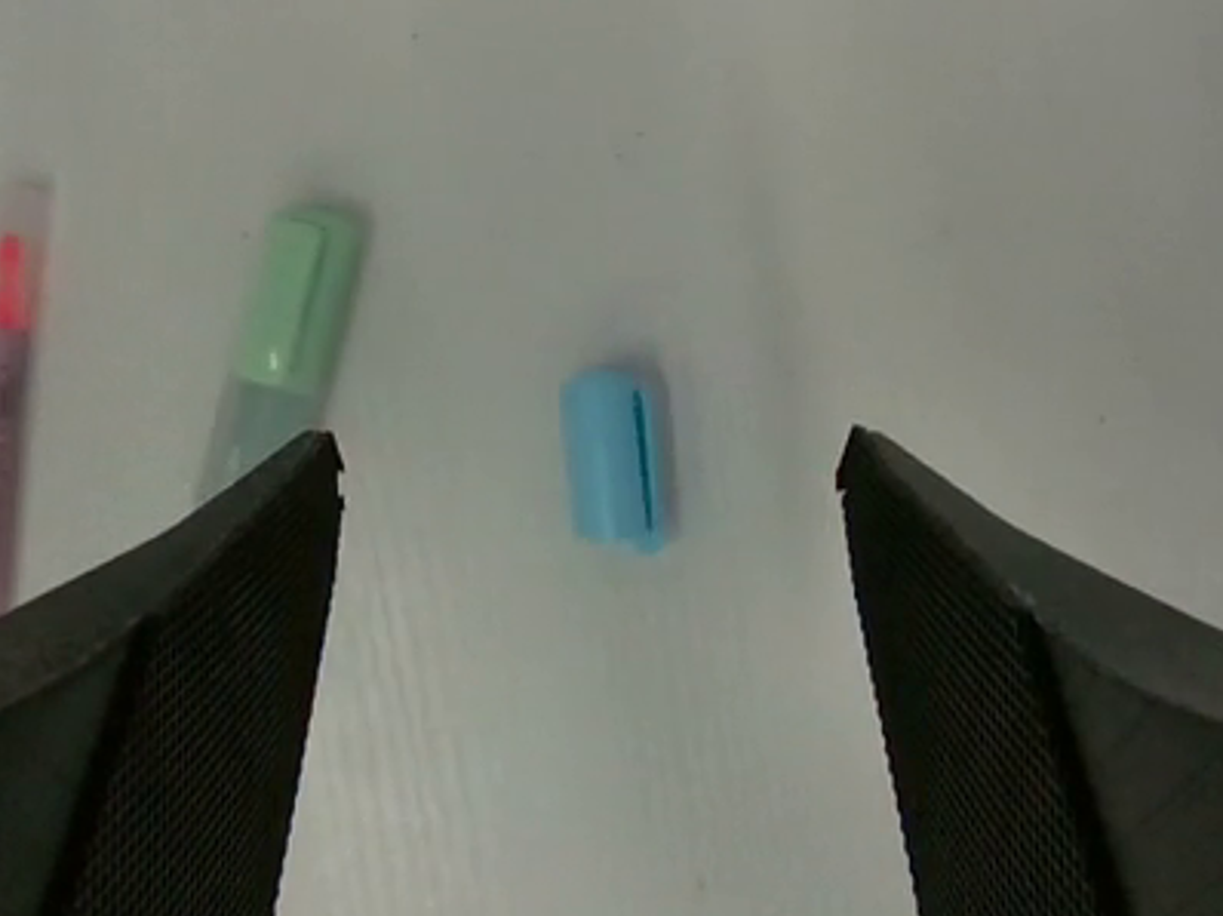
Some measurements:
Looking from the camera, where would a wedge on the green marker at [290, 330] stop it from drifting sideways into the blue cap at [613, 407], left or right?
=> right
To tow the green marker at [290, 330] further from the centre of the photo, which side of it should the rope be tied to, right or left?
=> left
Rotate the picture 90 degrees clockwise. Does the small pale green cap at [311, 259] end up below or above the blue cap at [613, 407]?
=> above
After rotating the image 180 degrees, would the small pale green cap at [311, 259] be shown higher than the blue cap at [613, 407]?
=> no
